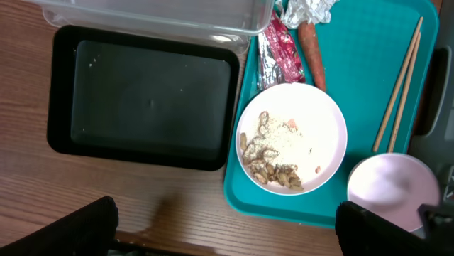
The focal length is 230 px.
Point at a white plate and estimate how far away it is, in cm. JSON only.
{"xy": [295, 100], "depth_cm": 38.2}
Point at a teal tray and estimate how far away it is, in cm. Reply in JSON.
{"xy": [364, 39], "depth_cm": 38.9}
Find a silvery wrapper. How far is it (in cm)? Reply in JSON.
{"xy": [309, 11], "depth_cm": 34.9}
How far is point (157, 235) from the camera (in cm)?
40.1
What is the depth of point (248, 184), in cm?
40.2
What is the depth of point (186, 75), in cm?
37.6
